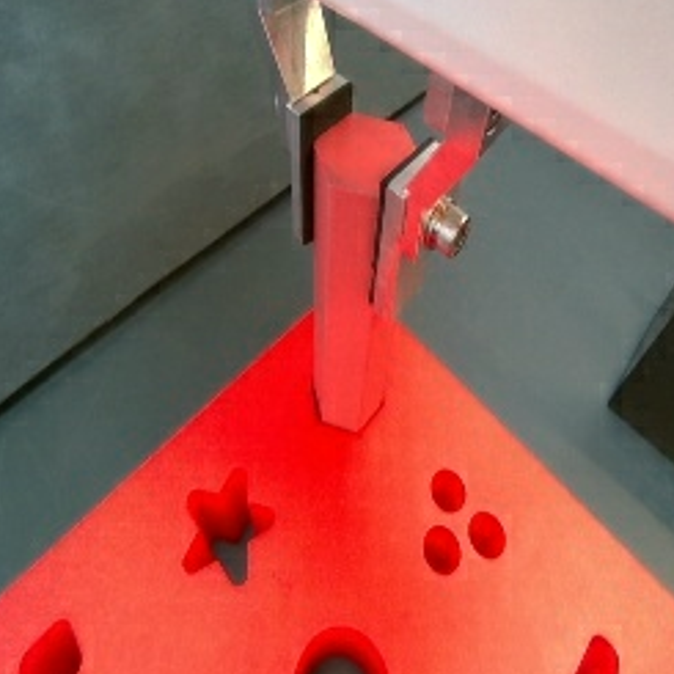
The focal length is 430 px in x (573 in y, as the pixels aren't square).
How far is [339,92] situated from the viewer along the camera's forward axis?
0.132 meters

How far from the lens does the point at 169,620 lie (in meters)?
0.158

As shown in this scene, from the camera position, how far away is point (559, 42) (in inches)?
2.54

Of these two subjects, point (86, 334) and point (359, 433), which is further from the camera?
point (86, 334)

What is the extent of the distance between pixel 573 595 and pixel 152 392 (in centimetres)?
23.2

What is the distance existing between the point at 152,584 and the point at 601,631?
17.1 centimetres

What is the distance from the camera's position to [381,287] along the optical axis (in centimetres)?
12.9

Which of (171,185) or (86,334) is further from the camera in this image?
(171,185)

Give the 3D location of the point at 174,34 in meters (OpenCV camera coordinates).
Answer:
(-0.112, -0.157, 0.293)

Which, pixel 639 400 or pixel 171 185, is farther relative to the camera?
pixel 171 185

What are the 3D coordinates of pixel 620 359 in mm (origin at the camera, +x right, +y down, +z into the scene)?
(187, 11, 286)

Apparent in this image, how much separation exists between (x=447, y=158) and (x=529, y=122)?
0.043 meters

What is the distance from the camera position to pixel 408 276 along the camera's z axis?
5.07 inches

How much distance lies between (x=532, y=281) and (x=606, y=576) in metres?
0.182

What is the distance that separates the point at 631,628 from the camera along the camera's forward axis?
16.2cm

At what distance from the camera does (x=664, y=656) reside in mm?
158

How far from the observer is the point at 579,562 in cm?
17.3

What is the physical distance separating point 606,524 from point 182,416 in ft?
0.793

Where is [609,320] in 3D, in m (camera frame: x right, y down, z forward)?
(0.190, -0.009, 0.303)

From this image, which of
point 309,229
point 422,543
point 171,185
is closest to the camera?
point 309,229

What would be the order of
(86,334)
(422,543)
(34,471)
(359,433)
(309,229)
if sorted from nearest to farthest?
(309,229) → (422,543) → (359,433) → (34,471) → (86,334)

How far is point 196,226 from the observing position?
0.311 meters

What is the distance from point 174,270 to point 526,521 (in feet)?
0.838
